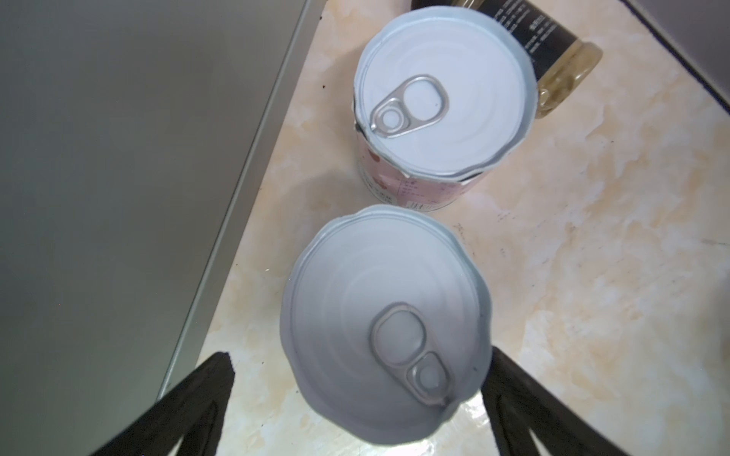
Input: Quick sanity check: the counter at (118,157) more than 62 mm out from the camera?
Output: Yes.
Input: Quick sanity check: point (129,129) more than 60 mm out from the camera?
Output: Yes.
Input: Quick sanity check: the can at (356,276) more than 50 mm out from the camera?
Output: Yes.
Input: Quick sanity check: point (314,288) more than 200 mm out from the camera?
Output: No.
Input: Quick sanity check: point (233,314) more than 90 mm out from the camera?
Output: Yes.
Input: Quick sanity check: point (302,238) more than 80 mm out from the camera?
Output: Yes.
